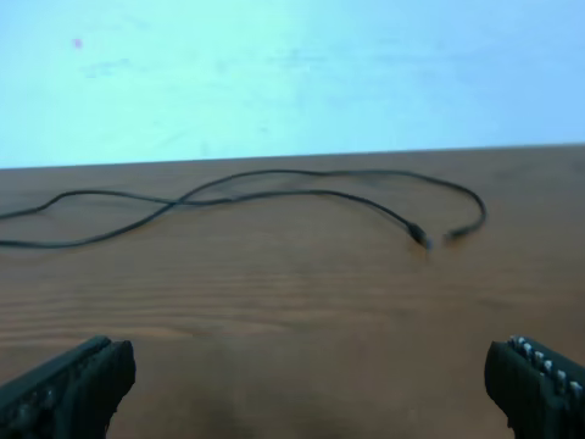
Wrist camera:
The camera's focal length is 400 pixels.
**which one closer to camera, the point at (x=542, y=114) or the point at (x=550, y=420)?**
the point at (x=550, y=420)

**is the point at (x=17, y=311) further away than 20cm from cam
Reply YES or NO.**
YES

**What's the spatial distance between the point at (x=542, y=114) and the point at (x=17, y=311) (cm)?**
73.0cm

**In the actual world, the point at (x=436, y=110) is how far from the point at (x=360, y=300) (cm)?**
38.2cm

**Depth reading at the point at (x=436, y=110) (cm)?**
59.3cm

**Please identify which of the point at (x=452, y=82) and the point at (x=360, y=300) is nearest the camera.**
the point at (x=360, y=300)

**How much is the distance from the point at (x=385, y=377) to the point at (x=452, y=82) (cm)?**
46.6cm

